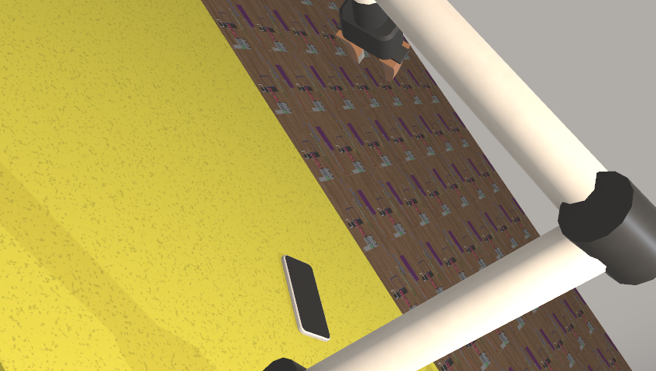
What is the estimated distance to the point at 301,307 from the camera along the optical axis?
129.2cm

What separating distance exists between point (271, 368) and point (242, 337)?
6.46 inches

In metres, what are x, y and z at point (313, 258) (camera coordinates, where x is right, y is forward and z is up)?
(-0.024, 1.423, -0.121)

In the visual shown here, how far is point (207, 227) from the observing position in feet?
4.066

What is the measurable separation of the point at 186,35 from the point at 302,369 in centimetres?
76.7

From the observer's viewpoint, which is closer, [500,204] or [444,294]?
[444,294]

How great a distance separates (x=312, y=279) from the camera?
4.480ft

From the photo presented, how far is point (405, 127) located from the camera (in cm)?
475.5

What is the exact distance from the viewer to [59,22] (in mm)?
1252

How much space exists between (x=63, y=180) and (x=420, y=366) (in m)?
0.492

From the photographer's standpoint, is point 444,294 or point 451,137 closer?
point 444,294

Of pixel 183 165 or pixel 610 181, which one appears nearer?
pixel 610 181

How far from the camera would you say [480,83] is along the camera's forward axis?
2.860 feet

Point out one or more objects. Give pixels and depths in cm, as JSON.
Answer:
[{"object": "phone", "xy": [305, 298], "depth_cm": 131.5}]

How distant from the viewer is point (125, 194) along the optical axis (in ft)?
3.734

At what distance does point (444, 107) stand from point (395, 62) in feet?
14.540

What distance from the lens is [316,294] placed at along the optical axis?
52.97 inches

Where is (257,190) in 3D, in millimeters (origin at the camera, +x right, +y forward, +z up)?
(-116, 1409, -8)
